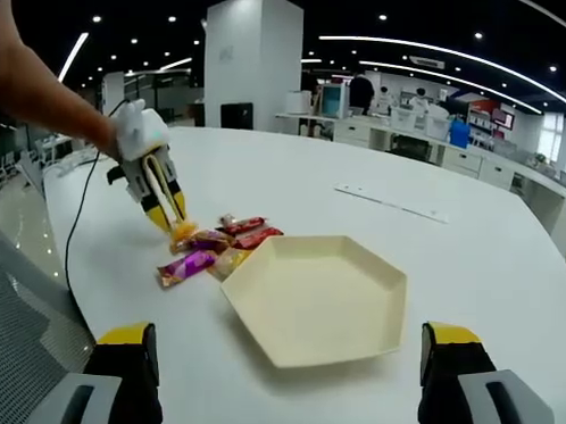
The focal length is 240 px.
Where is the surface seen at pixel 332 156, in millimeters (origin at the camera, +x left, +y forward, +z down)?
(-193, 915, -220)

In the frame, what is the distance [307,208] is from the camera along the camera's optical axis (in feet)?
1.625

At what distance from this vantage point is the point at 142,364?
64mm

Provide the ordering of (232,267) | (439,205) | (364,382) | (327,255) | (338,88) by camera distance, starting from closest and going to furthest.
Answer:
(364,382) < (232,267) < (327,255) < (439,205) < (338,88)

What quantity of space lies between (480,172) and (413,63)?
4.714m

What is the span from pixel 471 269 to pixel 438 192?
15.09 inches

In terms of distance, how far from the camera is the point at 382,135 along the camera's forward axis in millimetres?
2591

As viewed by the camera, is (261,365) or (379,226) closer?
(261,365)

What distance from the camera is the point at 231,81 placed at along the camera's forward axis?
2.766 m

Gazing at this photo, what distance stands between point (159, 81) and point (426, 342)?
678.8 centimetres

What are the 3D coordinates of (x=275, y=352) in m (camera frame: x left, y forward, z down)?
(0.008, 0.198, 0.132)

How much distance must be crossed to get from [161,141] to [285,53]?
3260mm

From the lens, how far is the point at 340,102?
7.426 feet

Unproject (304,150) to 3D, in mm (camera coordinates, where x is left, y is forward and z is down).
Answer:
(-86, 975, -256)

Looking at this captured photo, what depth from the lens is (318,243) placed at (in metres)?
0.345

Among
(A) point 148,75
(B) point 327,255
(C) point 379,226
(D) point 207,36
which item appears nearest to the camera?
(B) point 327,255

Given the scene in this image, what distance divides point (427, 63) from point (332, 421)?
22.149ft

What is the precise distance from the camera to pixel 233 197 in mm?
539

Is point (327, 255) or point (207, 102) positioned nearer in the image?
point (327, 255)

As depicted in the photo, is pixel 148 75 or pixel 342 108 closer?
pixel 342 108

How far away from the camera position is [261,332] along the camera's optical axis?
226mm

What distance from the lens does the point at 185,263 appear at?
0.304 m

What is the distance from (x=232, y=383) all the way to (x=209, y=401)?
29 millimetres
